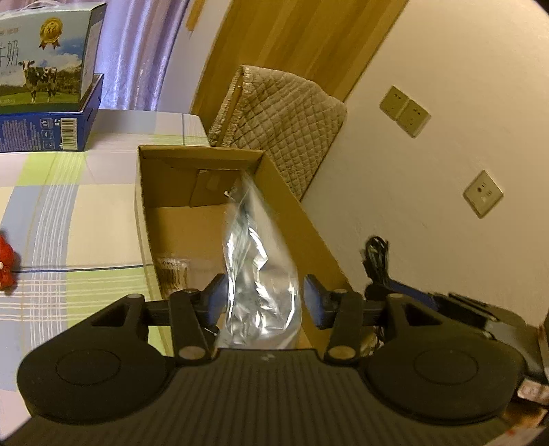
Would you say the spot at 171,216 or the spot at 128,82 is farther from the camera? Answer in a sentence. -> In terms of distance to the camera, between the spot at 171,216 and the spot at 128,82 the larger belongs to the spot at 128,82.
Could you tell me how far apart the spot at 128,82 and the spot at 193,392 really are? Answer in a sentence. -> The 3D distance between the spot at 128,82 and the spot at 193,392 comes to 1558 millimetres.
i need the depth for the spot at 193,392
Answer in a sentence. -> By my estimate, the spot at 193,392 is 45 millimetres from the camera.
